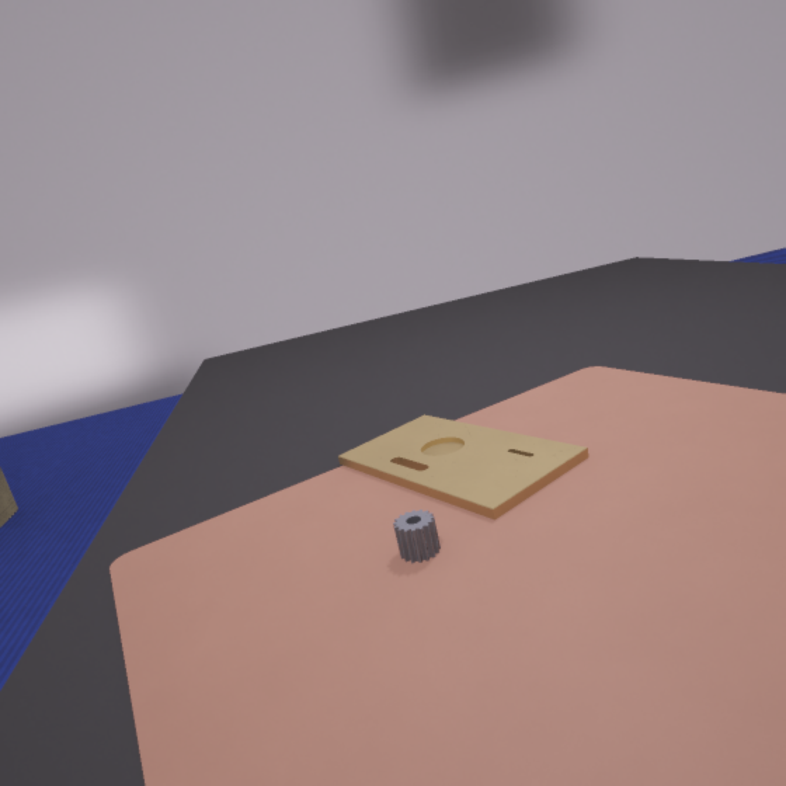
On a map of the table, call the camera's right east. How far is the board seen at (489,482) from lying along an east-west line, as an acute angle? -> Around 51°.
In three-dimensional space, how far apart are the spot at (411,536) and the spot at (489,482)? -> Around 8.9 cm.
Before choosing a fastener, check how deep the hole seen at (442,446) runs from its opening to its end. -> Around 0.5 cm.
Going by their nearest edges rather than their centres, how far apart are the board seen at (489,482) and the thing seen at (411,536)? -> Around 3.9 cm.
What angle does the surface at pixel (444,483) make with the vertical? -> Around 89°.
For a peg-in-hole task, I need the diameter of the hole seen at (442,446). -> Around 3.7 cm.
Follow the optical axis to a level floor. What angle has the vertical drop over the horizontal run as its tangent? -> Around 16°.
